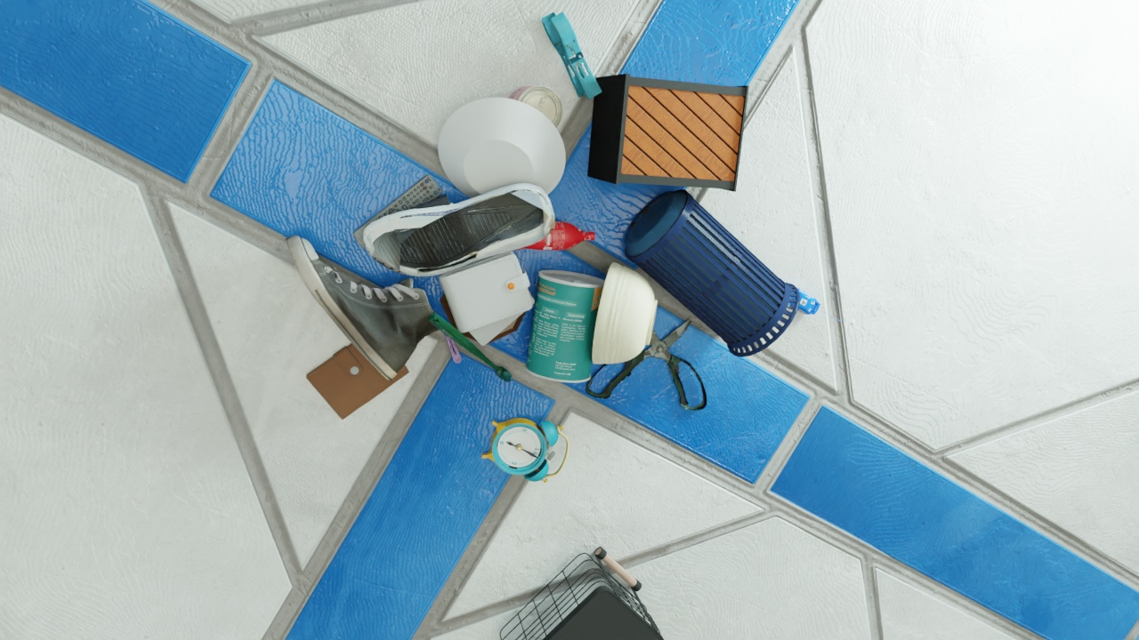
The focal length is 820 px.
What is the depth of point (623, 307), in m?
1.142
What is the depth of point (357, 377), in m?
1.175
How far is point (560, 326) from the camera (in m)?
1.145
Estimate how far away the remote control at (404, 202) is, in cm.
113.8
